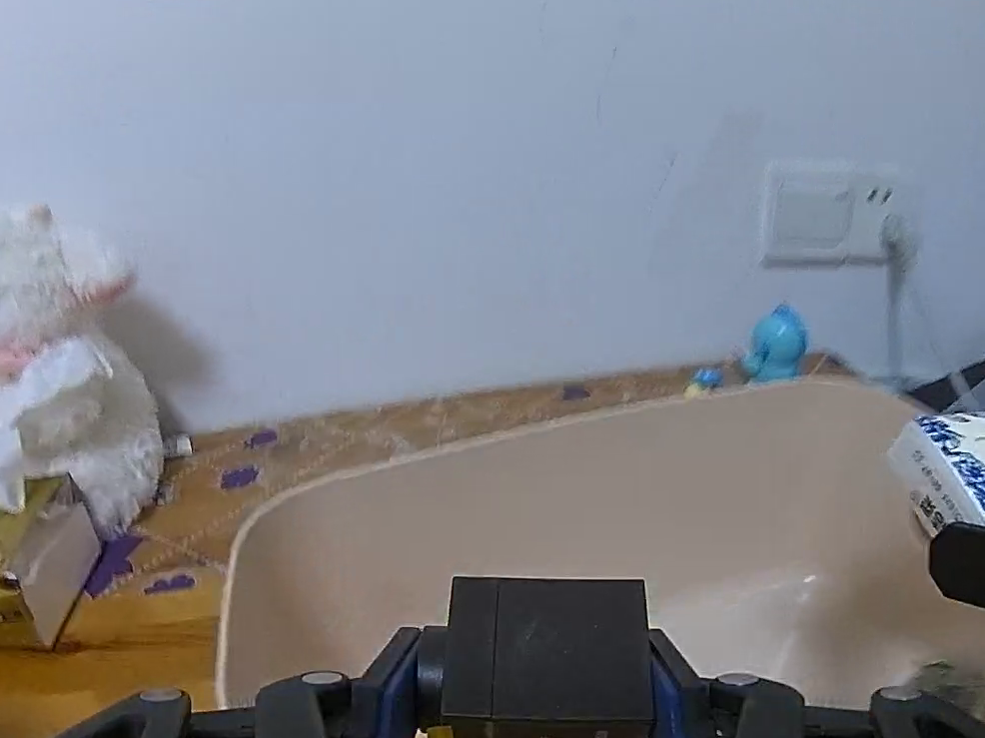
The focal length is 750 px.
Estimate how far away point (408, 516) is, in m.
0.295
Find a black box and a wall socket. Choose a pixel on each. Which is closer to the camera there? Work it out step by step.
Black box: pixel (544, 664), depth ≈ 12.6 cm
Wall socket: pixel (822, 214), depth ≈ 59.1 cm
Depths: 12.6 < 59.1
Answer: black box
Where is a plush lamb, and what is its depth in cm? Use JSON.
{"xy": [23, 286], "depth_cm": 37.2}
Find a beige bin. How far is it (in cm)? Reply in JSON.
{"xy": [761, 515], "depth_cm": 35.9}
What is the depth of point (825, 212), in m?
0.590
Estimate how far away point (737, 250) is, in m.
0.596
